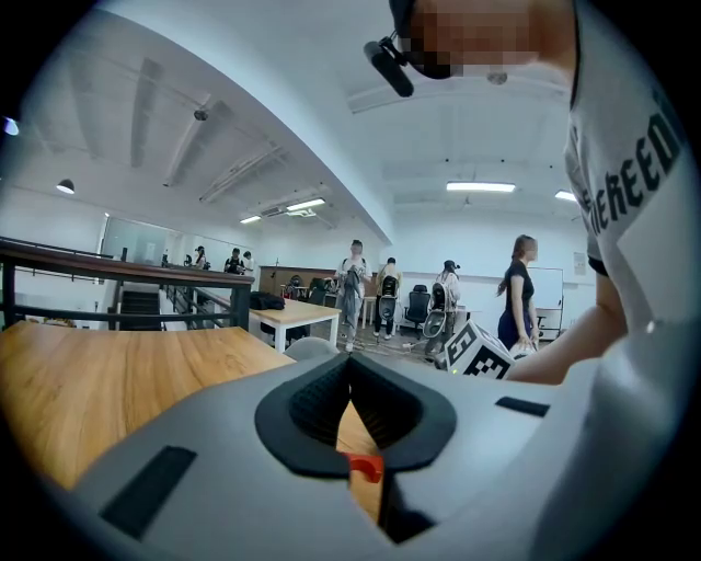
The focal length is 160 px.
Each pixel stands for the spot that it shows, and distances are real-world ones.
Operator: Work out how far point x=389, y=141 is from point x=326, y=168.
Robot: 1.73 meters
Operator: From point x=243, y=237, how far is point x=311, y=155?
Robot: 5.25 meters
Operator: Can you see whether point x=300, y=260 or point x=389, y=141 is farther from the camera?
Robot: Point x=300, y=260
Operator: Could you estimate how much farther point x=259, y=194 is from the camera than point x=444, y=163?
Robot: 1.68 meters
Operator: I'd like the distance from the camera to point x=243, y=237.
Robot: 5.26 meters
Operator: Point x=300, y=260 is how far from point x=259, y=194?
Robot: 2.38 meters
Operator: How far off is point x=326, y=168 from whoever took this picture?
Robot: 1.45 meters
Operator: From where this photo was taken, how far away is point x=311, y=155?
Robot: 1.27 meters
